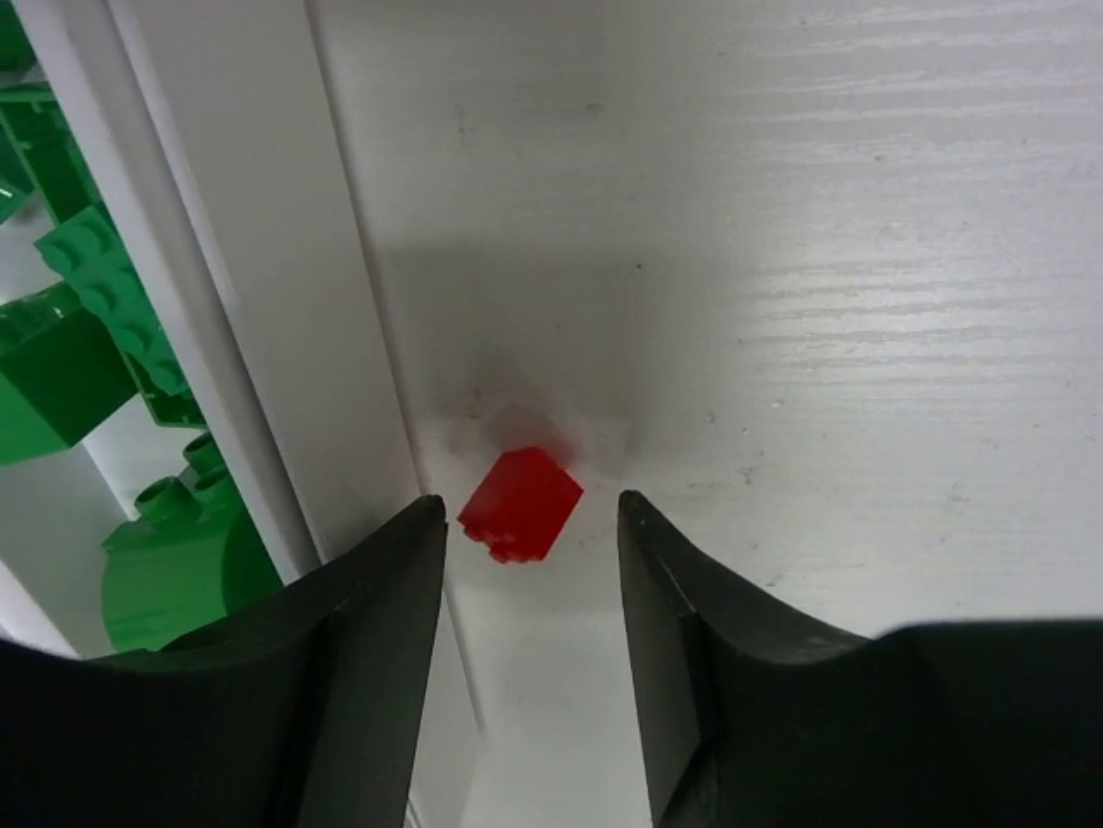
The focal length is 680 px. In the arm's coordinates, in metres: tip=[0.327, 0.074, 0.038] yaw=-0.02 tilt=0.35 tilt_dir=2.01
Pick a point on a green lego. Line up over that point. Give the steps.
Green lego: pixel (66, 380)
Going straight down, the gripper lands at: (531, 507)
Gap right in the image ≈ -0.081 m
Gap up in the image ≈ 0.037 m
Image right, in the arm's axes = (cos(yaw), sin(yaw)) = (cos(-0.02), sin(-0.02)) = (1.000, -0.020)
Image up, in the arm's axes = (-sin(yaw), cos(yaw)) = (0.020, 1.000)
Move = gap right · image right + gap up · image up = -0.081 · (1.000, -0.020) + 0.037 · (0.020, 1.000) = (-0.080, 0.039) m
Goal = tip + move = (0.327, 0.074) + (-0.080, 0.039) = (0.247, 0.113) m
Distance to move = √((-0.080)² + 0.039²) = 0.089 m
Lined up before the move (within 0.02 m)? 0.089 ≥ 0.02, so no
